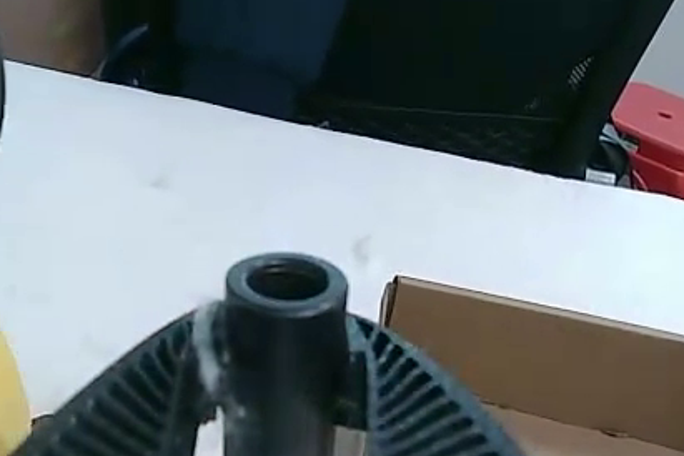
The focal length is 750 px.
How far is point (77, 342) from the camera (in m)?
0.294
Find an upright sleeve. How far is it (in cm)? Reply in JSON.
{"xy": [285, 378], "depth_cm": 11.3}
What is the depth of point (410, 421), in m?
0.099
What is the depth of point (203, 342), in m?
0.119
